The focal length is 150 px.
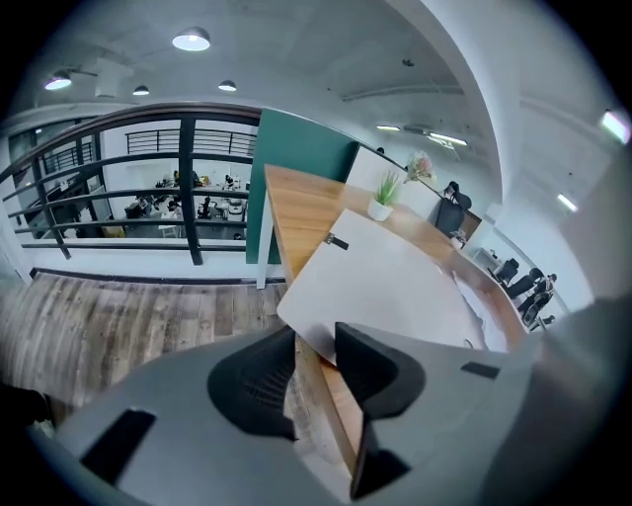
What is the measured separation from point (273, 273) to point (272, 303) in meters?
0.218

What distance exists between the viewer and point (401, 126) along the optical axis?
12.645 ft

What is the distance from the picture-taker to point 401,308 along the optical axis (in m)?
0.156

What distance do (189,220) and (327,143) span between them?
806 millimetres

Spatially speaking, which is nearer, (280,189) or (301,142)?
(280,189)

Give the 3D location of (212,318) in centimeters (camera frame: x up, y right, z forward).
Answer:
(-38.0, -57.9, 70.5)

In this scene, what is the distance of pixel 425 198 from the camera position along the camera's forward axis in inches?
39.23

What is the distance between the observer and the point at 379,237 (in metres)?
0.297

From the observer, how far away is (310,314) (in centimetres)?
11.7

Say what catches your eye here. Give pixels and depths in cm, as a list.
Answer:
- open folder (385, 287): 15.3 cm

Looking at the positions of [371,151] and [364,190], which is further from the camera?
[364,190]

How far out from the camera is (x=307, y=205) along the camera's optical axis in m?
0.318

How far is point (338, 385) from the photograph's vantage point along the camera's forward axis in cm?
8.5

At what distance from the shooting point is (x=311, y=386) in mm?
590

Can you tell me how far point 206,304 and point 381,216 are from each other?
99.4cm

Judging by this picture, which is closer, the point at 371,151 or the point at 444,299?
the point at 444,299

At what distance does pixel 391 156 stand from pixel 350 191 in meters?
6.031

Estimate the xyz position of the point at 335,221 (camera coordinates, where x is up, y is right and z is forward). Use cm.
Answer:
(6.1, 4.1, 29.5)
